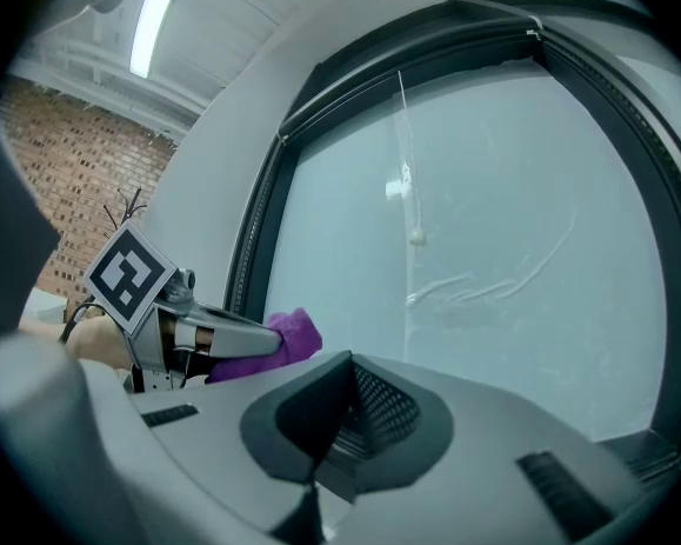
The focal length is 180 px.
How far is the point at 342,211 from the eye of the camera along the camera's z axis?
1.180 feet

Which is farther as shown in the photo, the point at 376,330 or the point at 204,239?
the point at 204,239

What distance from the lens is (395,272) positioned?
0.848 ft

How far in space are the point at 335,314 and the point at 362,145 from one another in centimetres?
39.0

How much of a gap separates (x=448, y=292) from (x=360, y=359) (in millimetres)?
168

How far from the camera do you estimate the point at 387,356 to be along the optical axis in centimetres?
23.6

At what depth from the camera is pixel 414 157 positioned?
0.900ft

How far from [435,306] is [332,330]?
0.593ft

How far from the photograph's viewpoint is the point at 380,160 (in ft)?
1.059

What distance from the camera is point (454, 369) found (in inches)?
6.94

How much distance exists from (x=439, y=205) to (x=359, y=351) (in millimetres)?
257

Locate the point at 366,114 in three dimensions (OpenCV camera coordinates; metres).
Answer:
(0.067, -0.436, 0.387)

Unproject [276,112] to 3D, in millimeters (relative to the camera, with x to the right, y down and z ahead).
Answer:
(-256, -619, 528)

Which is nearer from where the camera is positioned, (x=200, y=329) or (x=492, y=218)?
(x=200, y=329)

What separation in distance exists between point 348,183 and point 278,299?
0.331m

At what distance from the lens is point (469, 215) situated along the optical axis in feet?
0.662

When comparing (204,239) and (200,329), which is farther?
(204,239)

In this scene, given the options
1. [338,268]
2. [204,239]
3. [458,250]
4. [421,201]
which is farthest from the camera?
[204,239]

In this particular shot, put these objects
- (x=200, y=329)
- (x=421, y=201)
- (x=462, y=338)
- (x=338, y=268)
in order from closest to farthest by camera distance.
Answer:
(x=200, y=329), (x=462, y=338), (x=421, y=201), (x=338, y=268)

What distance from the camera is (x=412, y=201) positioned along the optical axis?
26.3 centimetres

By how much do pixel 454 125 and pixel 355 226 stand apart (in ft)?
0.902

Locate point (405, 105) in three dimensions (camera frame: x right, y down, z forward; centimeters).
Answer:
(15.1, -40.2, 31.2)

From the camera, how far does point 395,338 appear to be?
235 mm
